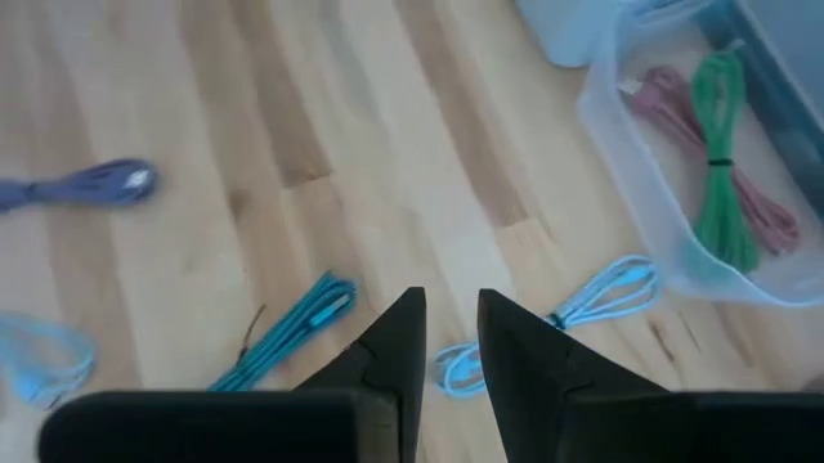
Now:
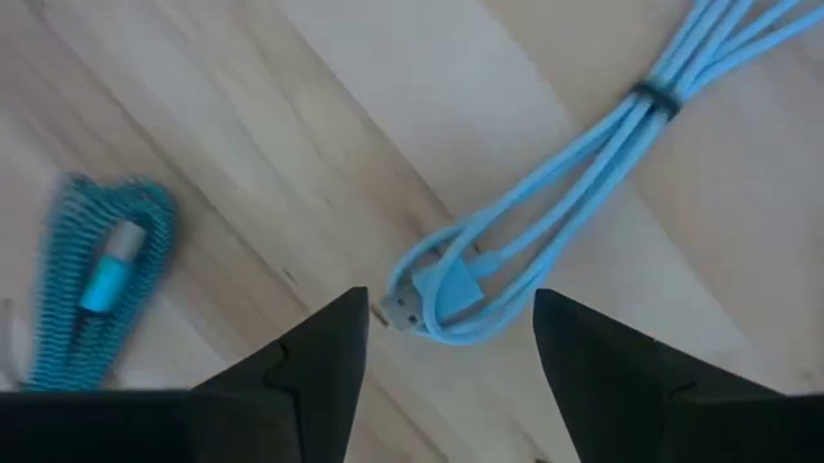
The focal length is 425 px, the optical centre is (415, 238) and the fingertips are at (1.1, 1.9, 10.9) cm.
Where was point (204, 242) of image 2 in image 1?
[364, 310]
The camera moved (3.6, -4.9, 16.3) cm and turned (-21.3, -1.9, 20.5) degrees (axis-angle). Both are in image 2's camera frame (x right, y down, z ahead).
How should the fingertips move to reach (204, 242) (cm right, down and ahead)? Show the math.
Match in image 1: (364, 310)
Lens distortion: small
Without the rotation = (364, 310) rotated by (21.3, 1.9, -20.5) degrees = (378, 164)
Disparity in x = 378 − 204 = 174 px
Pixels from centre = 378 − 415 = -37 px
Depth = (focal length × move right − pixels from centre × move ahead) ÷ disparity = (425 × 3.6 − (-37) × 16.3) ÷ 174 = (1530 − (-603.1)) ÷ 174 = 2133.1 ÷ 174 = 12.3 cm
Right of the camera = (x − centre x) × depth ÷ focal length = (204 − 415) × 12.3 ÷ 425 = -6.1 cm
Down from the camera = (y − centre y) × depth ÷ focal length = (242 − 238) × 12.3 ÷ 425 = 0.1 cm
From the fingertips = (right, down, depth) − fingertips = (-6.1, 0.1, 12.3) − (1.1, 1.9, 10.9) = (-7.2, -1.8, 1.4) cm
Would closing now pinch that exact spot? no
